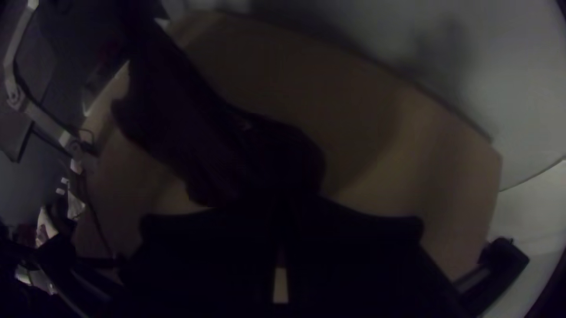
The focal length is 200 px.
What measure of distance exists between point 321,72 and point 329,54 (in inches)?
2.63

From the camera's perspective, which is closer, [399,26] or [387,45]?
[399,26]

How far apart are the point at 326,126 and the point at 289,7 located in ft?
1.506

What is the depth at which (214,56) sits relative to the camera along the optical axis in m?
0.509

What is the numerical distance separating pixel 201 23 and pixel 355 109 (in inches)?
24.48

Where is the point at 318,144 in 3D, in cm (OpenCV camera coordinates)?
(6.3, 1.7, 36.0)

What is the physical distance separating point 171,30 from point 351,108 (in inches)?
28.87

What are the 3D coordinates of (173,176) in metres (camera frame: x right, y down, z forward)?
(-0.215, 0.081, 0.349)

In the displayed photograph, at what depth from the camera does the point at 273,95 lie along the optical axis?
422mm

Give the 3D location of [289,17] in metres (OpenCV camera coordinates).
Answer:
(0.021, -0.404, 0.611)

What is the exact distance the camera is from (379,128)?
0.357 m

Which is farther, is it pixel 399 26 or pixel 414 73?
pixel 414 73

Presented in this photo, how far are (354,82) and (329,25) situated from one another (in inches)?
10.01

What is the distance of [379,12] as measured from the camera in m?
0.398

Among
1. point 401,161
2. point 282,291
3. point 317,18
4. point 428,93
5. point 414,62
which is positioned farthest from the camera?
point 317,18

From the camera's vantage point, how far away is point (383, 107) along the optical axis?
0.376 metres

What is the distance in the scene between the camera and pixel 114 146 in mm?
429

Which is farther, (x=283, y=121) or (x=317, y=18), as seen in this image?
(x=317, y=18)

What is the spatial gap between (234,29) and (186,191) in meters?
0.488

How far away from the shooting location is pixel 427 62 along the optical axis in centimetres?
40.8

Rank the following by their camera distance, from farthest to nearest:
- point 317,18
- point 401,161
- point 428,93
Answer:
point 317,18 → point 428,93 → point 401,161

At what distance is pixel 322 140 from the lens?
363 mm

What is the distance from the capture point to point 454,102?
16.69 inches
